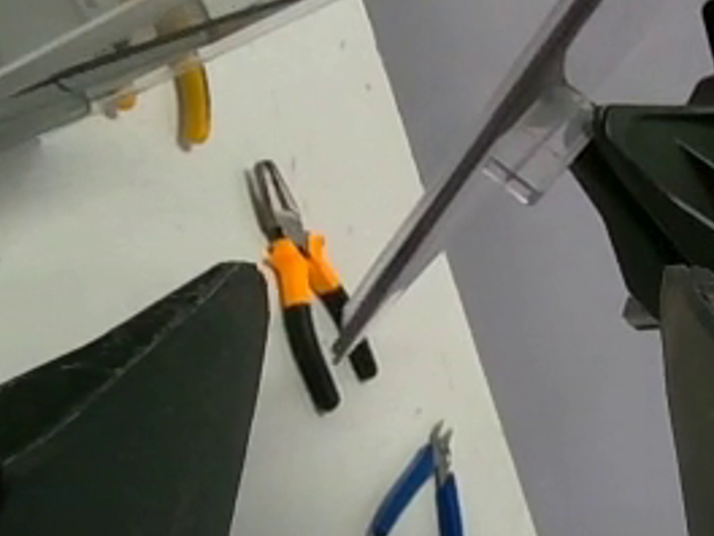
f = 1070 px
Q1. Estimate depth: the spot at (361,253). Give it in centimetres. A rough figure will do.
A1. Approximately 69 cm

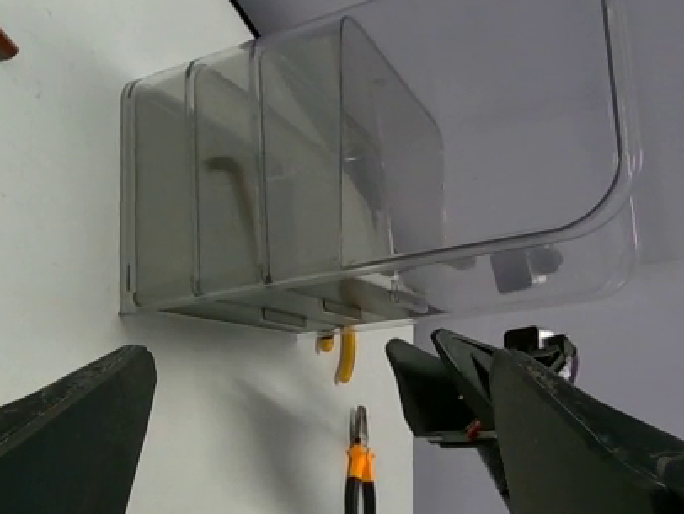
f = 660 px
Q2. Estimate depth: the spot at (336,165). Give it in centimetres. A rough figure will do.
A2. Approximately 39 cm

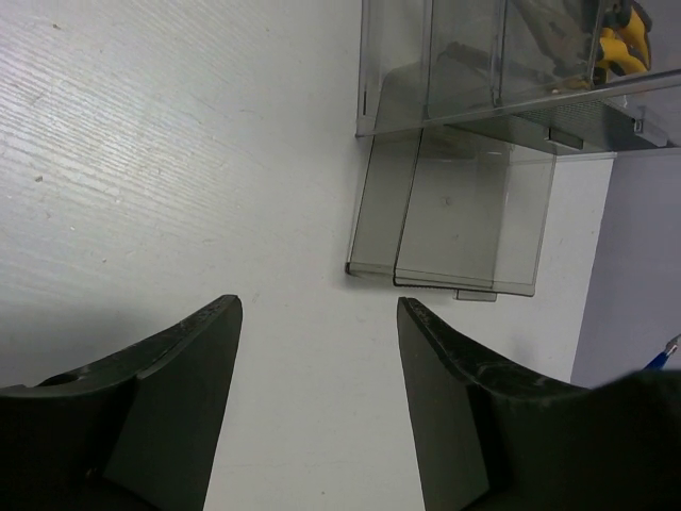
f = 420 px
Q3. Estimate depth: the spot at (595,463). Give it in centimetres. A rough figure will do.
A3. Approximately 4 cm

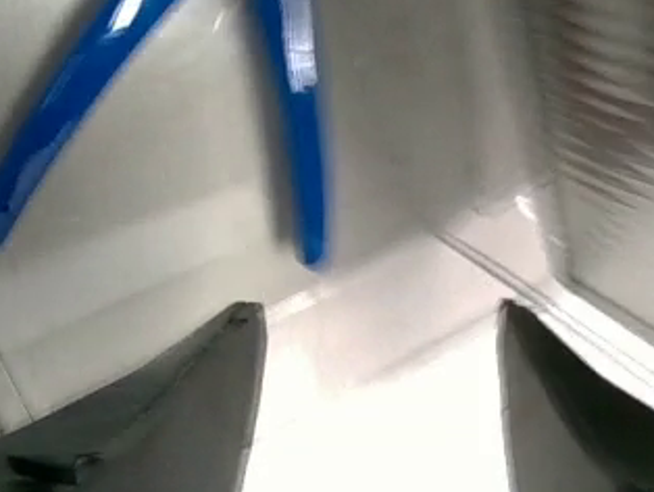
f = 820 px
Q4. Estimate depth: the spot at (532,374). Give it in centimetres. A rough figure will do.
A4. Approximately 11 cm

